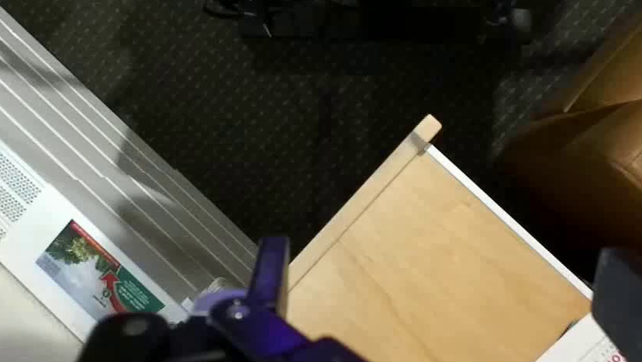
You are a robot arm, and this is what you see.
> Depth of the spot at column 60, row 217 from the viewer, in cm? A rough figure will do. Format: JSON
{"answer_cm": 71}
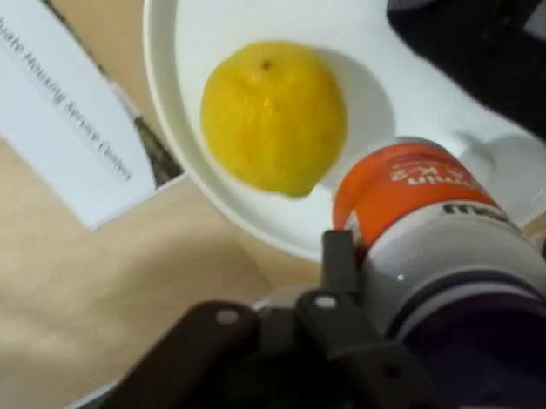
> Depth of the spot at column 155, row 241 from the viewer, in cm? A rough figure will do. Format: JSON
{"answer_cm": 42}
